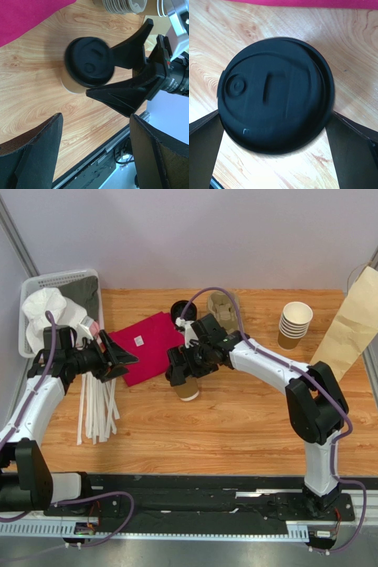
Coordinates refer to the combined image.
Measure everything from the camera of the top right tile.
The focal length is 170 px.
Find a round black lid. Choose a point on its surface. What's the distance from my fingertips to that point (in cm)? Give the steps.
Where the fingertips would meet: at (273, 113), depth ≈ 14.9 cm
Round black lid: at (275, 94), depth ≈ 11.2 cm
Forward = object depth - fingertip depth = 11.2 - 14.9 = -3.7 cm
Right of the fingertips ≈ 0.1 cm
Down from the fingertips ≈ -1.6 cm
Total distance = √(forward² + right² + down²) = √((-3.7)² + 0.1² + (-1.6)²) = 4.0 cm
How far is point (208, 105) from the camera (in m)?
0.287
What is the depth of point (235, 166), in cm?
30.2
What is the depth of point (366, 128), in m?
0.098
